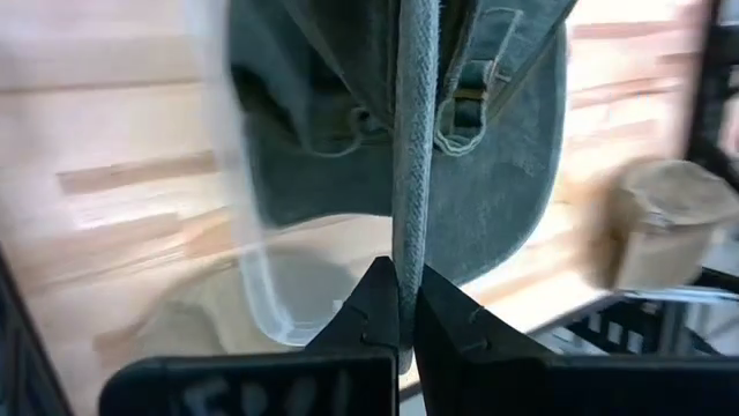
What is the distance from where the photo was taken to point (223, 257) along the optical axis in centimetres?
33.7

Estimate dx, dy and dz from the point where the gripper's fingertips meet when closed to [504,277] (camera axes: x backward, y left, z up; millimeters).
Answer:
(-407, -171, -73)

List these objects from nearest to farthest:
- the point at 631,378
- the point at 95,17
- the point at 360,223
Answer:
the point at 631,378, the point at 95,17, the point at 360,223

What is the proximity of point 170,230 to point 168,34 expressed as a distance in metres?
0.154

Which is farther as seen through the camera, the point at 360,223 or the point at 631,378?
the point at 360,223

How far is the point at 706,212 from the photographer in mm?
549

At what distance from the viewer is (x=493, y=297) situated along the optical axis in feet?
1.704

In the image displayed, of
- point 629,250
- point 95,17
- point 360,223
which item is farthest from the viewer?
point 629,250

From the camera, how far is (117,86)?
27.1 centimetres

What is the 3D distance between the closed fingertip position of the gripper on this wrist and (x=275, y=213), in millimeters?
245

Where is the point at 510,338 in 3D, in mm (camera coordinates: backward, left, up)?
(-64, -24, -22)

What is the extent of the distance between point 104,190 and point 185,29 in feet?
0.450

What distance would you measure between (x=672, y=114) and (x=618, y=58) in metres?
0.180

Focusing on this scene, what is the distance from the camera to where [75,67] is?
257mm

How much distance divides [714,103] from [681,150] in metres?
0.081

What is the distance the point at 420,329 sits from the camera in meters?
0.085

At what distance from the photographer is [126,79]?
0.893 ft

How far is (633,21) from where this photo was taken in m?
0.491

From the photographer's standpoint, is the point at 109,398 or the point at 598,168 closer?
the point at 109,398

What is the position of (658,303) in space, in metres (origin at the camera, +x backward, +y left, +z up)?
(-0.697, -0.538, -0.173)

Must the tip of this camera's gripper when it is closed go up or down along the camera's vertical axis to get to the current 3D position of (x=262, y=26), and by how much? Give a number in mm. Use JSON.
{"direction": "up", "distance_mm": 160}

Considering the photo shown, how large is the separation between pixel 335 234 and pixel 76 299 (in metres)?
0.222

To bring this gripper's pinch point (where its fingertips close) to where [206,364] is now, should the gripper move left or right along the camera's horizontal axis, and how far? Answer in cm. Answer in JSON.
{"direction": "left", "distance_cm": 2.6}

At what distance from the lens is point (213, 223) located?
0.327m

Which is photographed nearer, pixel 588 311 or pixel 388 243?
pixel 388 243

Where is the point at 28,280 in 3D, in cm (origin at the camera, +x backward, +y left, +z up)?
(-27.6, 25.7, -5.1)

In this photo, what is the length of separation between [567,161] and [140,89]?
495mm
